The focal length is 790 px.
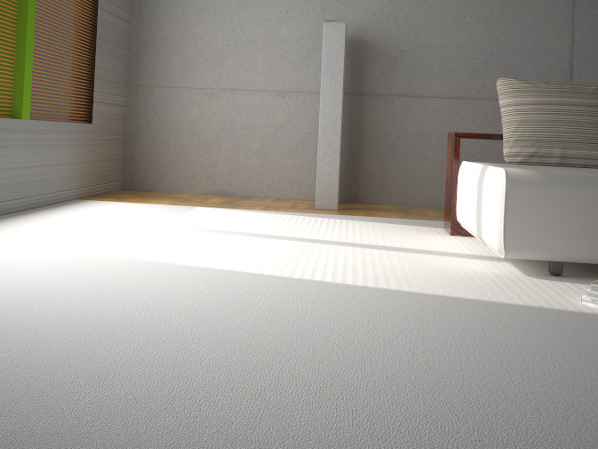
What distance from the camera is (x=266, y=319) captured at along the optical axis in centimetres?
276

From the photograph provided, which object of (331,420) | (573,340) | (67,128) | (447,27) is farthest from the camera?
(447,27)

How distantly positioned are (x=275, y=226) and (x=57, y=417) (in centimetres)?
385

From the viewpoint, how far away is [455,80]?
7.79 meters

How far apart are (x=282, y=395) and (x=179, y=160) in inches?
247

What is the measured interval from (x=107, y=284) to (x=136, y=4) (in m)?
5.43

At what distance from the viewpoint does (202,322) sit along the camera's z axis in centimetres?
266

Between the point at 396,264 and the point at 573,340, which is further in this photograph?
the point at 396,264

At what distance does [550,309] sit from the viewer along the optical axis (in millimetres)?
3216

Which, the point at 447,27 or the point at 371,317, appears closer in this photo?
the point at 371,317

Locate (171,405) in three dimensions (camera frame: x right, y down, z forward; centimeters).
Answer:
(-29, 41, 186)

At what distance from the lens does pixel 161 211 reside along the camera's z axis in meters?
6.16

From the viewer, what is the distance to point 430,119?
25.7 feet

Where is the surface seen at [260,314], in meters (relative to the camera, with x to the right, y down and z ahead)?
(-0.14, 0.31, 2.83)

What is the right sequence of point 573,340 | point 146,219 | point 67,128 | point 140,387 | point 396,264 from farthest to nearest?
point 67,128 > point 146,219 > point 396,264 > point 573,340 > point 140,387

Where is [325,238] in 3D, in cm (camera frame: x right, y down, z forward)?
(17, 9, 502)

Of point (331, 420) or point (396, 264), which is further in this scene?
point (396, 264)

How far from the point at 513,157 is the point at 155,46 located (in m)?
4.24

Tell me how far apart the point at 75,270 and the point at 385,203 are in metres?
4.90

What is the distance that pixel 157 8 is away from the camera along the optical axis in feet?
25.9

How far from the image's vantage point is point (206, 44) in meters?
7.91

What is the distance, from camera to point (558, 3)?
7646 mm

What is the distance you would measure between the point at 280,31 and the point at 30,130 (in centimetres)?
312
